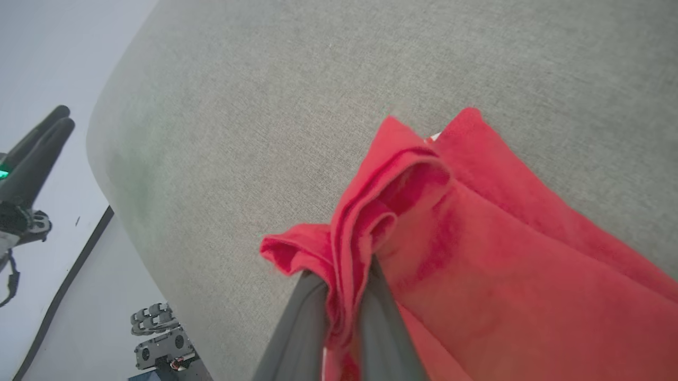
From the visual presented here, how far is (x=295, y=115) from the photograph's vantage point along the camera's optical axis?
21.5cm

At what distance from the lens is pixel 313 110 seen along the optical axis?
0.21m

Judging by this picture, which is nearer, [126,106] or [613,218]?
[613,218]

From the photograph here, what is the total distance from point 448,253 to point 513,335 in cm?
4.8

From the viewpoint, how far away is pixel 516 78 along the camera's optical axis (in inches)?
6.23

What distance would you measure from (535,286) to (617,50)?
0.15m

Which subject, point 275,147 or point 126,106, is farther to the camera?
point 126,106

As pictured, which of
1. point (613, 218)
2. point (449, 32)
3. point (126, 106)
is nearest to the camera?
point (613, 218)

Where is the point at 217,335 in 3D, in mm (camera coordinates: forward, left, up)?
(213, 100, -120)

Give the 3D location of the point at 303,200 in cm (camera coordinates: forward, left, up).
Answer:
(19.5, 2.6, -0.7)

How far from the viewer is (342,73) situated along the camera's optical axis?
0.21m

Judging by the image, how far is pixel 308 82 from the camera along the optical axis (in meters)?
0.22

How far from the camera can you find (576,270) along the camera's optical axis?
116mm

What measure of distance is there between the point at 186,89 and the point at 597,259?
35.9 cm

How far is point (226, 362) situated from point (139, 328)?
0.40 meters

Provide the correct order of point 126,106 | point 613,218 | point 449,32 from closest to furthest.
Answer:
point 613,218, point 449,32, point 126,106

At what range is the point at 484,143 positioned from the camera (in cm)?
14.3

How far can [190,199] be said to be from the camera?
24.7 cm

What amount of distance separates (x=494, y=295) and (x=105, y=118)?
48.1 centimetres

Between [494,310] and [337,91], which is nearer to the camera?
[494,310]

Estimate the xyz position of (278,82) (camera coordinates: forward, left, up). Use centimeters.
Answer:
(23.0, 5.4, 9.7)

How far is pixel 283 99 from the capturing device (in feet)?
0.73
